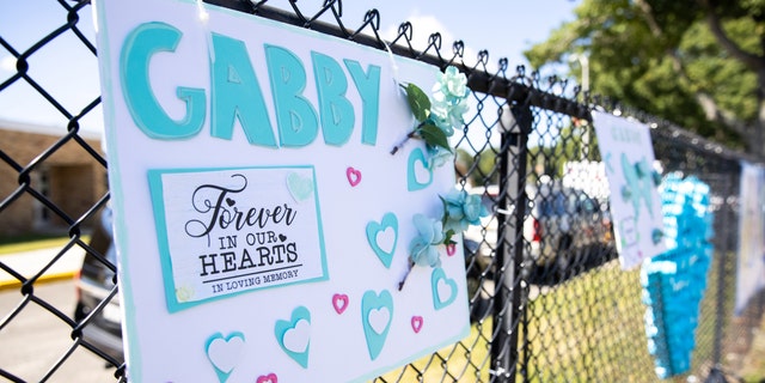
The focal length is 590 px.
> Tell me the distance from the viewpoint to the blue artificial flower at pixel (426, 242). [inches] Round it.
29
> What's the range from the camera to the white poster board sign at pixel (631, 187) in inches? Round it.
52
> For the letters spelling gabby and the teal heart cutout at pixel (377, 320), whose distance to the camera is larger?
teal heart cutout
> Can you tell how far pixel (355, 230) is from the camera in inches? Round it.
27
> How distant is the white poster board sign at pixel (631, 187) from pixel (355, 230) in inches? Round it.
34
> Looking at this photo, what's the depth of pixel (312, 67) in inches? Round it.
26
